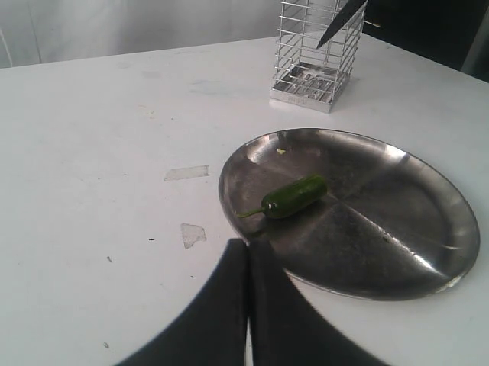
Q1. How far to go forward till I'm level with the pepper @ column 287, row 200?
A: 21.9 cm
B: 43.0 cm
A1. A: 21.9 cm

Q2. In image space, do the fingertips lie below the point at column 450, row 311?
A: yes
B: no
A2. B: no

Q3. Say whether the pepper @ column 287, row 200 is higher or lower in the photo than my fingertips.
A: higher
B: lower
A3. A: higher

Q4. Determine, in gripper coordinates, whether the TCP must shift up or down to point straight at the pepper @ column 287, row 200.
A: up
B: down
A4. B: down

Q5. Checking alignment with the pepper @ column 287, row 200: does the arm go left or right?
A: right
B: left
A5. A: right

